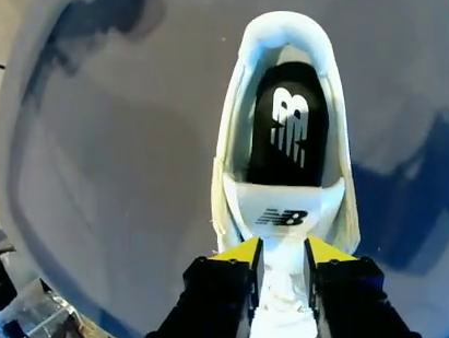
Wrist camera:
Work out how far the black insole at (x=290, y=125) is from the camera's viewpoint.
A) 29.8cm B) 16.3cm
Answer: B) 16.3cm
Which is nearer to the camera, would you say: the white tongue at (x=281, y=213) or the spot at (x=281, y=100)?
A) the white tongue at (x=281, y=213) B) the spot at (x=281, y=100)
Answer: A) the white tongue at (x=281, y=213)
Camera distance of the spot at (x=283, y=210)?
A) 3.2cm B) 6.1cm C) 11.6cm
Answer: C) 11.6cm
